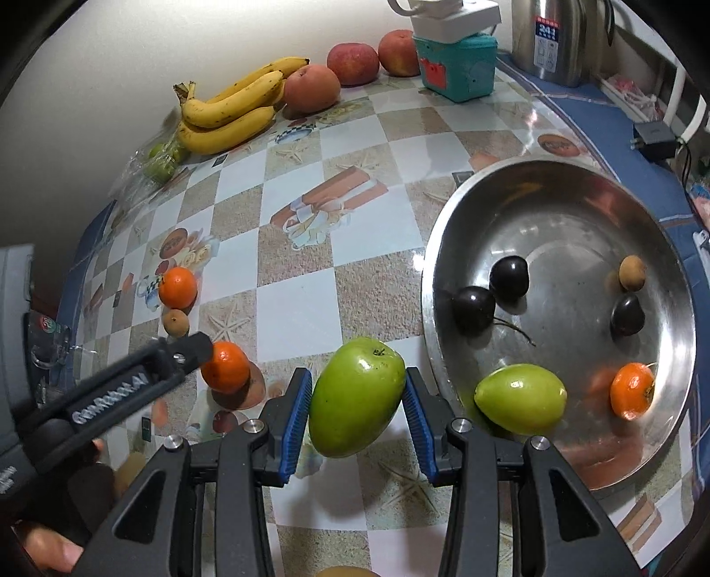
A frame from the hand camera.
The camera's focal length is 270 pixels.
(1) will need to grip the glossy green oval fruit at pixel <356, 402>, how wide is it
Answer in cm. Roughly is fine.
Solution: 4 cm.
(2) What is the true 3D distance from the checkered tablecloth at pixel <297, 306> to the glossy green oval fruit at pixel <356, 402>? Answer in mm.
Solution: 110 mm.
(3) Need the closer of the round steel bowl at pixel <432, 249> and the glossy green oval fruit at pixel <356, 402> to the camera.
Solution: The glossy green oval fruit.
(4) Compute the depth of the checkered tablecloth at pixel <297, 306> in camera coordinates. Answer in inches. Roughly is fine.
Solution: 8 in.
